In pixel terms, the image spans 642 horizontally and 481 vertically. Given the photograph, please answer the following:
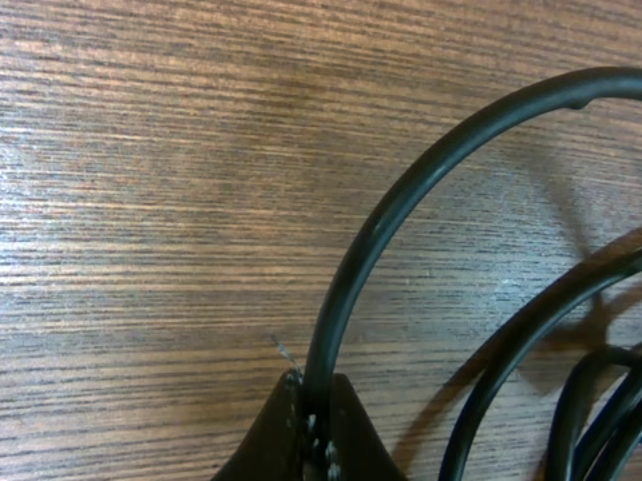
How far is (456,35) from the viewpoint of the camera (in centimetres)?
11.2

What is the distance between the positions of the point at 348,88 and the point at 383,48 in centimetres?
1.4

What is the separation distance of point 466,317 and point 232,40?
9.3 cm

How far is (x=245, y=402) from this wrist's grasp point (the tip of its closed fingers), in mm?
21

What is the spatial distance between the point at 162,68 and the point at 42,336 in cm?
6.4

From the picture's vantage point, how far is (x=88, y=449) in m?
0.098

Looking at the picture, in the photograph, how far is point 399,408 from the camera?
4.64 inches

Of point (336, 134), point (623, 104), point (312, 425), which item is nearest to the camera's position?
point (312, 425)

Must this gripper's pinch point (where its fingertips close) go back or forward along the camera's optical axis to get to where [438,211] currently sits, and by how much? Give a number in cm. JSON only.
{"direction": "forward", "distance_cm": 2.0}

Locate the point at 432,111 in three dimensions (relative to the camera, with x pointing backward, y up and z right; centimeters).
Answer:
(-11.2, 3.3, 2.9)

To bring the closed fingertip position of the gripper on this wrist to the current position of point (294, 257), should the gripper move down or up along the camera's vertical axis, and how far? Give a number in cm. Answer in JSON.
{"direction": "up", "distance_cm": 3.0}

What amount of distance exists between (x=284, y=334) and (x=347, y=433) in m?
0.044

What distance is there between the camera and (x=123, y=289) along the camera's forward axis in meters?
0.096

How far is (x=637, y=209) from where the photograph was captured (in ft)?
0.438

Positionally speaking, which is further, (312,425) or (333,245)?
(333,245)

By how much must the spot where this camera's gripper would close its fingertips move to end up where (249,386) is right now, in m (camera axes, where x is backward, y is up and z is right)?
(-0.011, -0.002, -0.016)

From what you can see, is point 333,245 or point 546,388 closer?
point 333,245

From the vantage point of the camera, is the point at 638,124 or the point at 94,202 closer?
the point at 94,202

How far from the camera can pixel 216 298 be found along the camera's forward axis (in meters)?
0.102

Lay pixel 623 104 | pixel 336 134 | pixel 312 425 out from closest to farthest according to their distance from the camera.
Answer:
pixel 312 425 → pixel 336 134 → pixel 623 104

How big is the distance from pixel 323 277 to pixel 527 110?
5.8 cm

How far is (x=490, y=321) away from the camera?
4.84 inches

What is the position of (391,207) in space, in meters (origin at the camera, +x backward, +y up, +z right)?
(-0.082, 0.006, 0.013)

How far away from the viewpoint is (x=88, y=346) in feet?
0.313

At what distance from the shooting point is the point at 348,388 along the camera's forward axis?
85 mm

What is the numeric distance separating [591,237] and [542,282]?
0.85 inches

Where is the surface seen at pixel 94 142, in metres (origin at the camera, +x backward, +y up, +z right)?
(-0.092, 0.021, -0.048)
